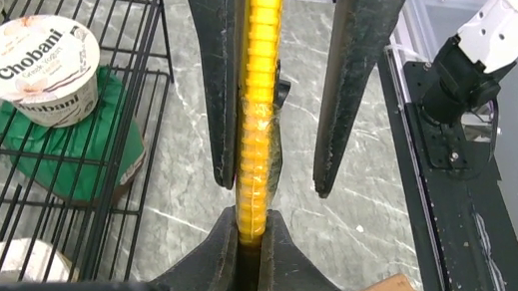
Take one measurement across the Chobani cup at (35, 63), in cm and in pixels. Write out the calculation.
True span ≈ 9.1 cm
Edges: (33, 120), (38, 16)
Span in the image = √((38 − 33)² + (120 − 16)²) = 104 px
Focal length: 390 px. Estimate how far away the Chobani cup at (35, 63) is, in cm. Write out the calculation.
Distance = focal length × true span ÷ span in the image = 390 × 9.1 ÷ 104 = 34.1 cm
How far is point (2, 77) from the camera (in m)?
0.305
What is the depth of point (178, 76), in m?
0.573
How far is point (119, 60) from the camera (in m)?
0.569
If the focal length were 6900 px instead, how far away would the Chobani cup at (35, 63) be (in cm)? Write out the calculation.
Distance = focal length × true span ÷ span in the image = 6900 × 9.1 ÷ 104 = 603.8 cm
